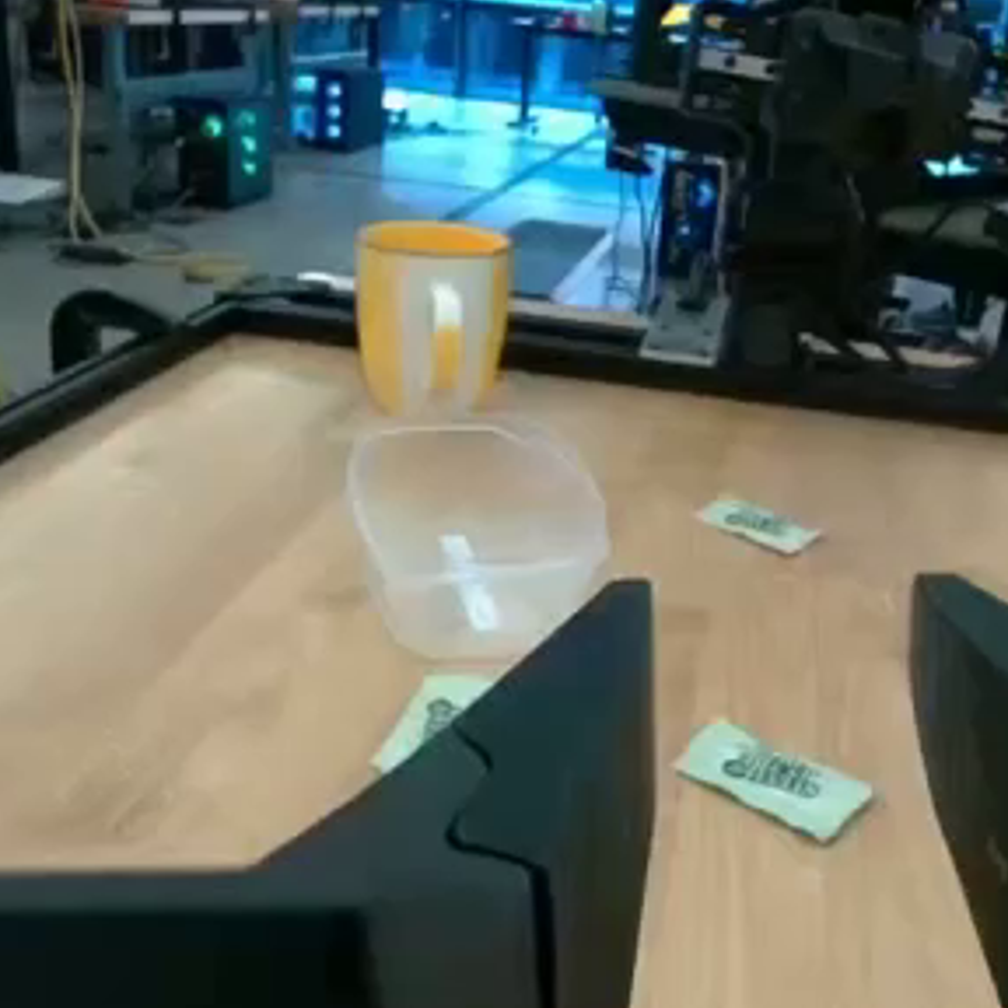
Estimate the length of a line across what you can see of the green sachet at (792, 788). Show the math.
Real size ≈ 6.0 cm
Edges: (693, 740), (853, 818)
Size in pixels = √((853 - 693)² + (818 - 740)²) = 178 px
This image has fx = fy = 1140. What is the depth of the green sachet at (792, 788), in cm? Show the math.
Depth = focal length × real size / size in pixels = 1140 × 6.0 / 178 = 38.4 cm
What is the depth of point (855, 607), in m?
0.497
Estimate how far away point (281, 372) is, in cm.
69.4
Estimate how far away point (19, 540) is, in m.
0.472
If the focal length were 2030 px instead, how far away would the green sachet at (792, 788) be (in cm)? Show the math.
Depth = focal length × real size / size in pixels = 2030 × 6.0 / 178 = 68.4 cm
